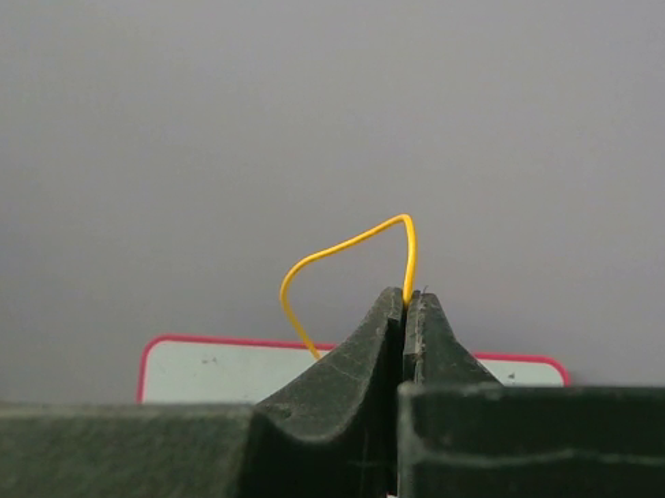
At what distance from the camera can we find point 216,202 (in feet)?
2.06

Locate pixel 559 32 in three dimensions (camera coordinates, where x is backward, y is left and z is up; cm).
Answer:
(-41.9, -17.0, 16.4)

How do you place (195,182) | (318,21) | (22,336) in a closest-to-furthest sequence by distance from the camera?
(318,21), (195,182), (22,336)

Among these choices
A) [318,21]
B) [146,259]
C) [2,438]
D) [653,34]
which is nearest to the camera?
[2,438]

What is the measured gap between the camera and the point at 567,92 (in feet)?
1.44

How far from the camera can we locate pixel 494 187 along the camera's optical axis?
506 millimetres

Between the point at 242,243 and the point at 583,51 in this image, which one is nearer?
the point at 583,51

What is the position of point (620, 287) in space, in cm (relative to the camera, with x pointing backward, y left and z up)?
(-50.7, -26.2, -3.5)

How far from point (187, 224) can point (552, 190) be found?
0.38 metres

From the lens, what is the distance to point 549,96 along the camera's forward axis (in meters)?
0.45

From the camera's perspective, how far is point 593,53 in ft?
1.37

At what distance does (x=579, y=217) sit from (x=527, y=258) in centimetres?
6.3

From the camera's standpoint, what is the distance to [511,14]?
0.43 m

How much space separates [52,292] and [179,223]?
0.24 metres

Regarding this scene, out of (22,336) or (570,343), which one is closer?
(570,343)

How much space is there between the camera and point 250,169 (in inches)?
23.31

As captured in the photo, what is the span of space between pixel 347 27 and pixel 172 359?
36.2 cm

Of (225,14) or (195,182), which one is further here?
(195,182)

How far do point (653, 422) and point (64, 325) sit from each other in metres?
0.87

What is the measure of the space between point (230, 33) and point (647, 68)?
347 millimetres

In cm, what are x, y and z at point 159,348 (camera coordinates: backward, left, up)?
(-62.8, 16.8, -9.8)

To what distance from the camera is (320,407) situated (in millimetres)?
78

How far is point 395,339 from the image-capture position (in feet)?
0.36
